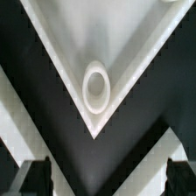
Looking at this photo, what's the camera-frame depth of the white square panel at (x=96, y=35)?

Roughly 17.5 cm

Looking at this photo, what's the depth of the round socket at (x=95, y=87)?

Roughly 18.6 cm

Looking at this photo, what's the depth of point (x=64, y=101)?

Roughly 18.7 cm

